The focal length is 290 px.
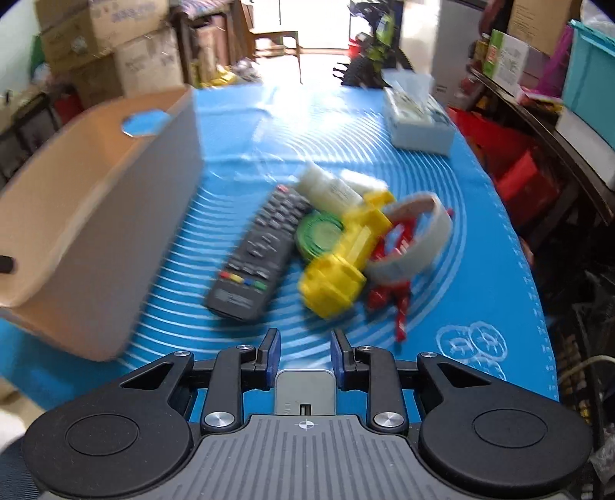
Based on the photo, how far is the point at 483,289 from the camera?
0.241 m

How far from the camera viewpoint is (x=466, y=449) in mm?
43

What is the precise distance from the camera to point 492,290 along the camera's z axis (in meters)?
0.240

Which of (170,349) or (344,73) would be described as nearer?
(170,349)

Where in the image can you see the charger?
(305,388)

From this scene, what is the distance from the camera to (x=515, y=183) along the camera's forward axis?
681 millimetres

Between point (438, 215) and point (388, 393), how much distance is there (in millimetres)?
165

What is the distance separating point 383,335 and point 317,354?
0.177ft

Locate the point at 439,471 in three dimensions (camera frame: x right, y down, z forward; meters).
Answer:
(0.025, 0.038, 0.041)

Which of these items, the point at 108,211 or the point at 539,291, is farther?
the point at 539,291

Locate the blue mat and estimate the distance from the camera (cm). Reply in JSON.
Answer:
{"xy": [481, 238], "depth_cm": 27.9}

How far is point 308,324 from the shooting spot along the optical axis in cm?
22.4

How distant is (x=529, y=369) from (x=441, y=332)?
100 millimetres

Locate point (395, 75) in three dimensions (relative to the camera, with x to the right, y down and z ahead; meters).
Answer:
(0.133, -0.293, 0.346)

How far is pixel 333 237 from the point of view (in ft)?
0.796

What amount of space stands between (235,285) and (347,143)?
28.2 centimetres

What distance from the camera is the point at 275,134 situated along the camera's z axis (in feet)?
1.319

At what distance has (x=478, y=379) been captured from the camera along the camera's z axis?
0.228ft

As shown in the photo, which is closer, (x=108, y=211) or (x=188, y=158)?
(x=108, y=211)
